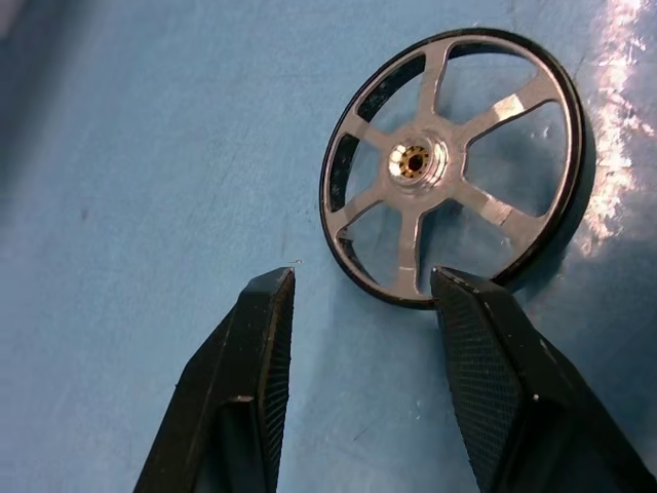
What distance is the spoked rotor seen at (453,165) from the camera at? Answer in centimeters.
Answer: 10.9 centimeters
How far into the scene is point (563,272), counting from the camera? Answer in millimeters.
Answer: 116 millimeters
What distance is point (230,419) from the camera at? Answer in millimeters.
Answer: 62 millimeters
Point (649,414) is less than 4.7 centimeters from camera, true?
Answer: no
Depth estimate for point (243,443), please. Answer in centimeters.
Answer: 6.4 centimeters
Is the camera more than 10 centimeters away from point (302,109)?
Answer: yes
